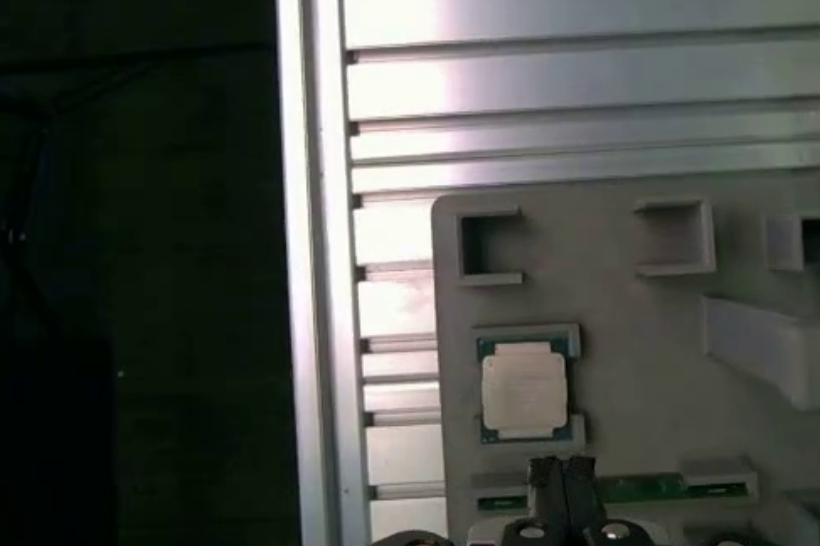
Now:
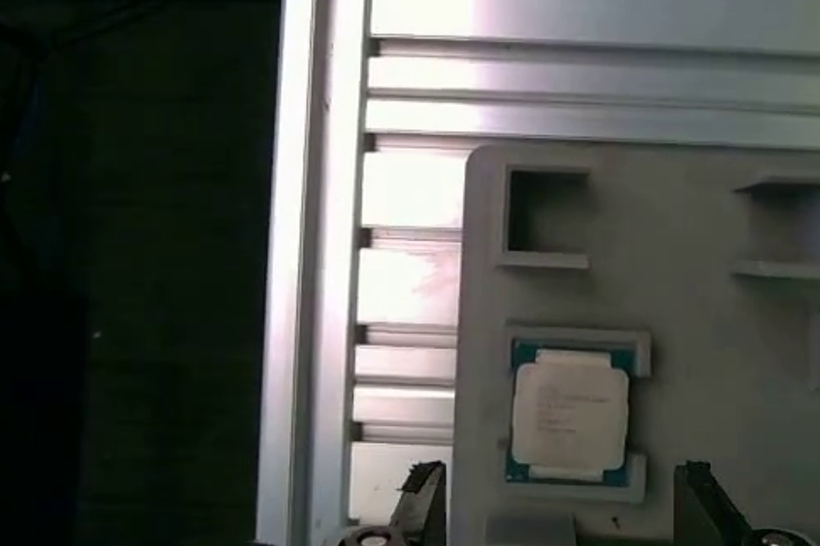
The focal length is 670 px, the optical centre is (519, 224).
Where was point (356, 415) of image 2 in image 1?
[367, 407]
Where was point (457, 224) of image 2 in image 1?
[428, 256]
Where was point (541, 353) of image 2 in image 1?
[498, 347]
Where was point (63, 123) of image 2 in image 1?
[69, 180]
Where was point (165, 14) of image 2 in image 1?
[155, 70]
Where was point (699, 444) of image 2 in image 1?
[624, 402]
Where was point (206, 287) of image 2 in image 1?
[217, 319]
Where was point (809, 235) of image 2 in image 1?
[688, 240]
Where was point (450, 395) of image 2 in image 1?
[435, 385]
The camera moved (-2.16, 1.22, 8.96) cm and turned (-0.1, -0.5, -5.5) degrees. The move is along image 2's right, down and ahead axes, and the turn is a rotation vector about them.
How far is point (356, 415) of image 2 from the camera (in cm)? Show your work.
Same point in image 1: (367, 407)
Lens distortion: small
With the camera's turn undone = (367, 407) rotated by (0.1, 0.5, 5.5) degrees = (356, 390)
Disparity in y = 390 - 415 = -25 px
Pixels from centre = 390 - 224 = 166 px
Depth = (focal length * move down - pixels from centre * move ahead) / disparity = (670 * 1.22 - 166 * 8.96) / (-25) = (817.4 - 1487.36) / (-25) = -669.96 / (-25) = 26.8 cm
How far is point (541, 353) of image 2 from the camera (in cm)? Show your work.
Same point in image 1: (498, 347)
Lens distortion: small
With the camera's turn undone = (498, 347) rotated by (0.1, 0.5, 5.5) degrees = (492, 343)
Disparity in x = 492 - 541 = -49 px
Pixels from centre = 492 - 519 = -27 px
Depth = (focal length * move right - pixels from centre * move ahead) / disparity = (670 * (-2.16) - (-27) * 8.96) / (-49) = (-1447.2 - (-241.92)) / (-49) = -1205.28 / (-49) = 24.6 cm
